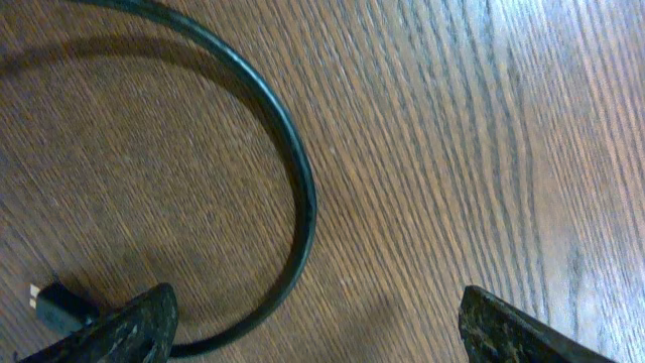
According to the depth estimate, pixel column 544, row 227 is 12.1 cm from the camera.
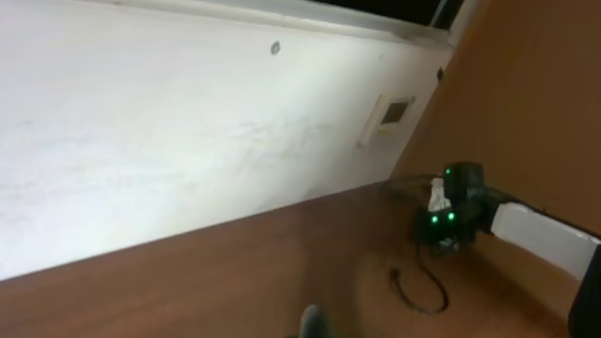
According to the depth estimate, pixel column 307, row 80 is 78.1 cm from the camera.
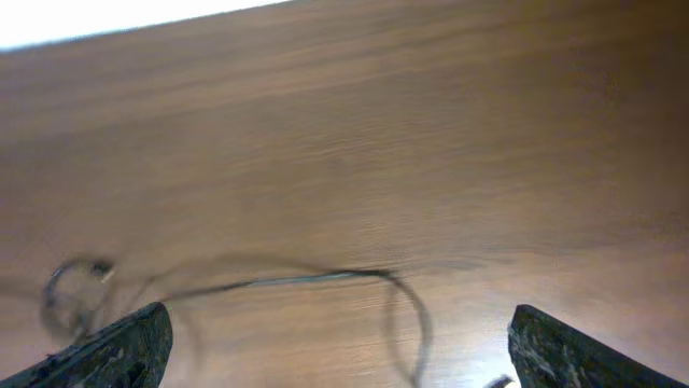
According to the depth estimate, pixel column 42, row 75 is 52.0 cm from the camera.
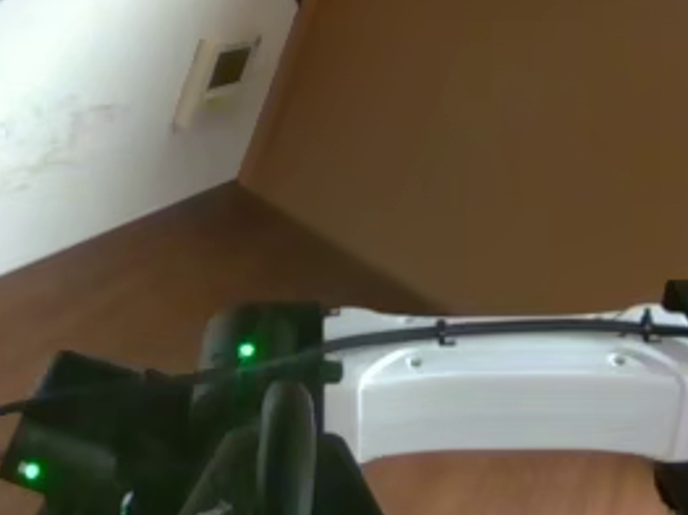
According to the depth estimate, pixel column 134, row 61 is 89.6 cm from the camera.
